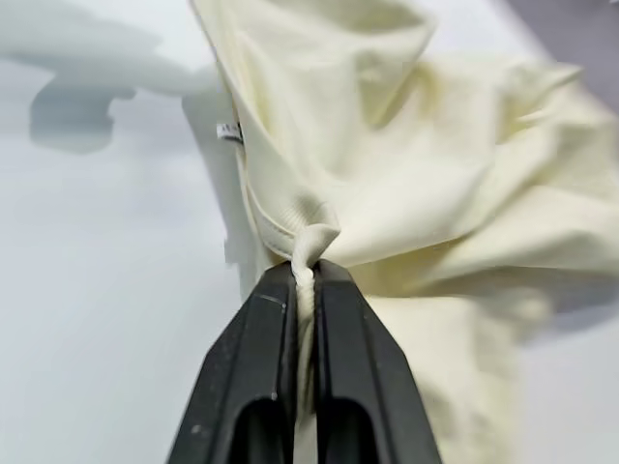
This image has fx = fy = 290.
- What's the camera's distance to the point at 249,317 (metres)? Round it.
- 0.07m from the camera.
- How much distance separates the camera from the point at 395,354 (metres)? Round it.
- Looks like 0.06m.
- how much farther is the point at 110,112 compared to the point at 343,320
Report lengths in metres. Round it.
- Roughly 0.12m.
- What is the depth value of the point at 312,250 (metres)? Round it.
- Depth: 0.08m.
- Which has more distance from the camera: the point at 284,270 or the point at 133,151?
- the point at 133,151
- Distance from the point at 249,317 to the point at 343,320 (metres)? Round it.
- They're about 0.02m apart.
